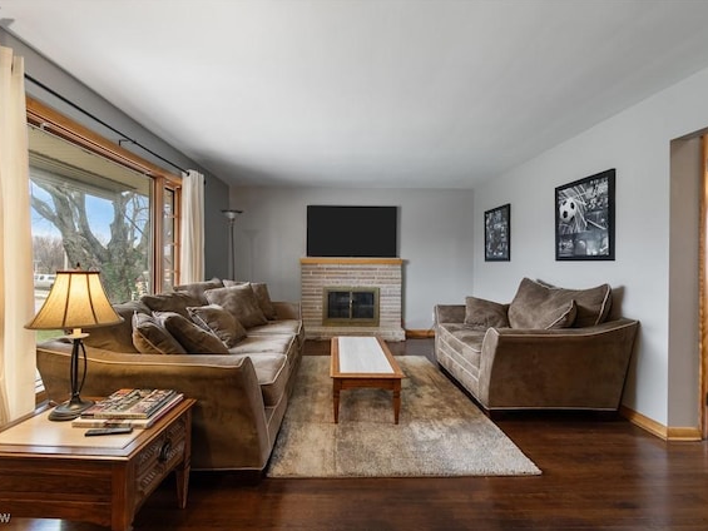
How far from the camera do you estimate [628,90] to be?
251 centimetres

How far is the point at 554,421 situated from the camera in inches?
108

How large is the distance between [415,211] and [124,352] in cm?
472

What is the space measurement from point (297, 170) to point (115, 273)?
96.6 inches

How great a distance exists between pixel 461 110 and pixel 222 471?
9.41ft

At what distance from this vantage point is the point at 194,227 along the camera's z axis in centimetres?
399

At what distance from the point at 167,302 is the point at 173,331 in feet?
2.16

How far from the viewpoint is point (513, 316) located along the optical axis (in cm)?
363

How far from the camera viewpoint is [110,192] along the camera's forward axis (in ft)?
10.0

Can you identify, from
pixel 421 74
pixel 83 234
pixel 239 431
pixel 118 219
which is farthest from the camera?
pixel 118 219

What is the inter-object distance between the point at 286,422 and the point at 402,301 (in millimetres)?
3563

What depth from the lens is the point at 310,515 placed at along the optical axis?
1.66 metres

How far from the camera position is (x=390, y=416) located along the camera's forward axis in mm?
2696

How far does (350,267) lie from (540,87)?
12.2 ft

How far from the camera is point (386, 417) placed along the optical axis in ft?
8.77

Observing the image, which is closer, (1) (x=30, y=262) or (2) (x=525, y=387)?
(1) (x=30, y=262)

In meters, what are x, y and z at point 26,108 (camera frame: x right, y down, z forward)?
(-1.84, -0.89, 1.97)

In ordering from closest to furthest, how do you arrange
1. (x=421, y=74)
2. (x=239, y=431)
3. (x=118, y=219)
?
(x=239, y=431), (x=421, y=74), (x=118, y=219)

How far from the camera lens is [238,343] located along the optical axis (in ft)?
9.86

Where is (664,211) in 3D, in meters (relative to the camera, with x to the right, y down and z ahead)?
(2.09, -0.37, 2.51)

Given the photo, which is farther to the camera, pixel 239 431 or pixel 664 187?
pixel 664 187

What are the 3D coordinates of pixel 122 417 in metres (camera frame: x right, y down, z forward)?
(-0.92, 0.60, 1.41)

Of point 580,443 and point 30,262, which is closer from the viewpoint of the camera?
point 30,262
